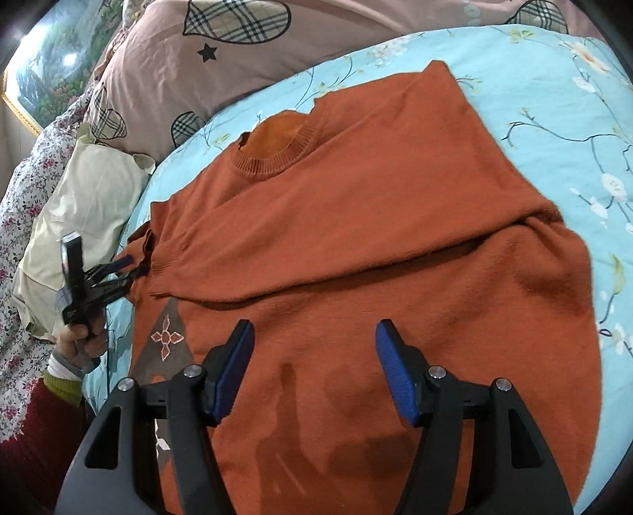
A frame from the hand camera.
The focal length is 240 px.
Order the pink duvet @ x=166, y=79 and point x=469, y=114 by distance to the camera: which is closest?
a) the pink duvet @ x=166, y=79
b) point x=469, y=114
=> b
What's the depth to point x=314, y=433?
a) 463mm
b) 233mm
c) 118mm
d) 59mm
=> c
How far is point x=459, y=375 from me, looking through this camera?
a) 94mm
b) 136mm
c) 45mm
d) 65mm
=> a
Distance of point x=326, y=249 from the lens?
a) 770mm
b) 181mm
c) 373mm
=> b
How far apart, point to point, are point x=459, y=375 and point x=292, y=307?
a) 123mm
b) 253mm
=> a
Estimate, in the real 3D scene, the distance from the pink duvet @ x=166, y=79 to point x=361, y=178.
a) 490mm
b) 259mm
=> a
